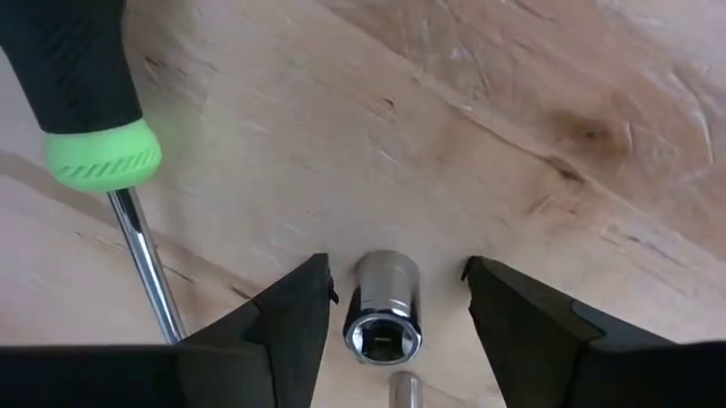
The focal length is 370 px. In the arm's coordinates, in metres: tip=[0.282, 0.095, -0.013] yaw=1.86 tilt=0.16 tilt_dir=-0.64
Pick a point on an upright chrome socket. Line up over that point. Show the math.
Upright chrome socket: pixel (382, 308)
Spot straight below the gripper: (405, 267)
Offset right in the picture ≈ -0.004 m
Offset up in the picture ≈ -0.001 m
Picture right, in the arm's axes = (cos(yaw), sin(yaw)) = (cos(1.86), sin(1.86)) = (-0.285, 0.958)
Picture up, in the arm's axes = (-sin(yaw), cos(yaw)) = (-0.958, -0.285)
Move = offset right · picture right + offset up · picture up = -0.004 · (-0.285, 0.958) + (-0.001) · (-0.958, -0.285) = (0.002, -0.004) m
Goal = tip + move = (0.282, 0.095) + (0.002, -0.004) = (0.284, 0.091) m
Length of the move = √(0.002² + (-0.004)²) = 0.004 m
Lined up already (within 0.02 m)? 0.004 < 0.02, so yes
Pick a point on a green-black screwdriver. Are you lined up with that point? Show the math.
Green-black screwdriver: pixel (79, 91)
Spot straight below the gripper: (405, 267)
Offset right in the picture ≈ -0.067 m
Offset up in the picture ≈ 0.053 m
Picture right, in the arm's axes = (cos(yaw), sin(yaw)) = (cos(1.86), sin(1.86)) = (-0.285, 0.958)
Picture up, in the arm's axes = (-sin(yaw), cos(yaw)) = (-0.958, -0.285)
Move = offset right · picture right + offset up · picture up = -0.067 · (-0.285, 0.958) + 0.053 · (-0.958, -0.285) = (-0.032, -0.079) m
Goal = tip + move = (0.282, 0.095) + (-0.032, -0.079) = (0.250, 0.016) m
Length of the move = √((-0.032)² + (-0.079)²) = 0.085 m
Lined up (within 0.02 m)? 0.085 ≥ 0.02, so no
